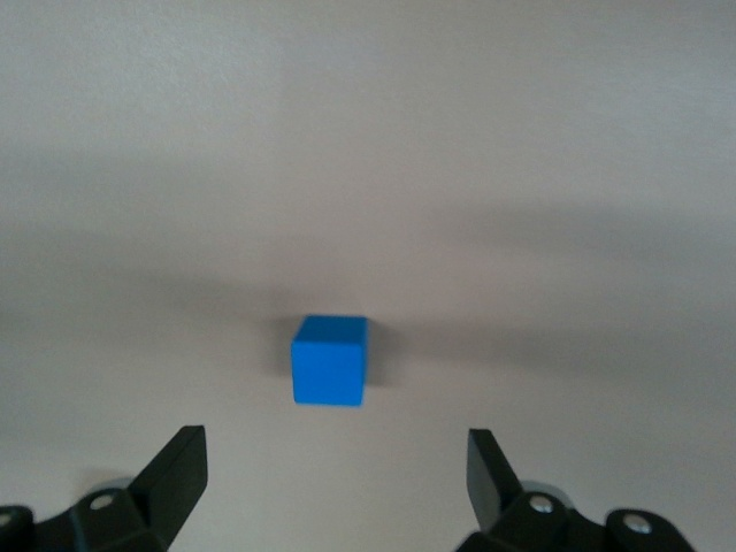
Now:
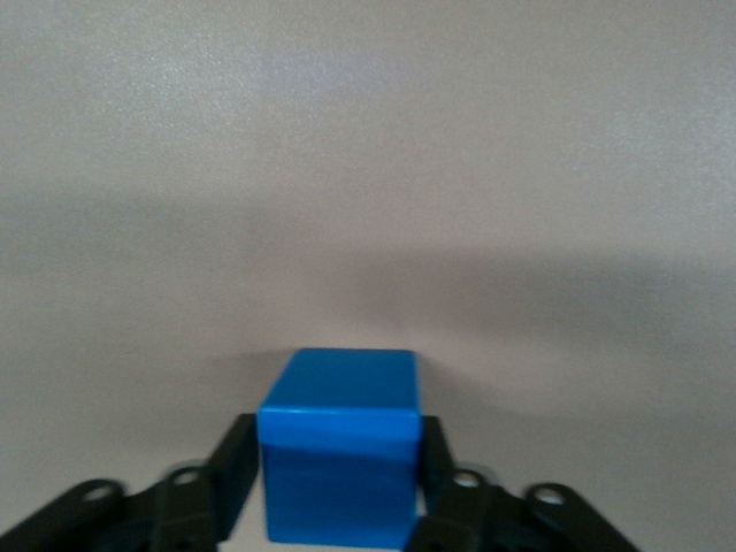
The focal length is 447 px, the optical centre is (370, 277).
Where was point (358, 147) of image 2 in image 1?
[328, 217]
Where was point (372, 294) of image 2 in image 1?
[338, 288]
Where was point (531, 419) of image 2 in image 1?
[423, 349]
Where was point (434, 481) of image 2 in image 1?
on the gripper
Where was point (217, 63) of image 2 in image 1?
[255, 177]
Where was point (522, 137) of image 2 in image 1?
[409, 211]
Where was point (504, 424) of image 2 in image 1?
[410, 352]
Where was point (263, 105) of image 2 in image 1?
[279, 197]
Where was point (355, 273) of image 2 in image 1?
[330, 277]
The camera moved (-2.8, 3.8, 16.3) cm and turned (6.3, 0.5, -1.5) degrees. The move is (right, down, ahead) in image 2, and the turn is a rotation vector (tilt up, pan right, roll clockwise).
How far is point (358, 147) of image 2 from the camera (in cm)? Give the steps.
In image 1: (328, 217)
Lens distortion: small
Corrected for the turn = (328, 217) rotated by (-6.3, -0.5, 1.5) degrees = (325, 265)
Shift in y = 265 - 147 = 118 px
Pixels from centre = 265 - 277 = -12 px
Depth = (focal length * move down - pixels from centre * move ahead) / shift = (447 * 3.8 - (-12) * 16.3) / 118 = (1698.6 - (-195.6)) / 118 = 1894.2 / 118 = 16.1 cm
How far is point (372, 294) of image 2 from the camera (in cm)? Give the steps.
In image 1: (338, 288)
Lens distortion: small
Corrected for the turn = (338, 288) rotated by (-6.3, -0.5, 1.5) degrees = (333, 337)
Shift in y = 337 - 294 = 43 px
Pixels from centre = 337 - 277 = 60 px
Depth = (focal length * move down - pixels from centre * move ahead) / shift = (447 * 3.8 - 60 * 16.3) / 43 = (1698.6 - 978) / 43 = 720.6 / 43 = 16.8 cm
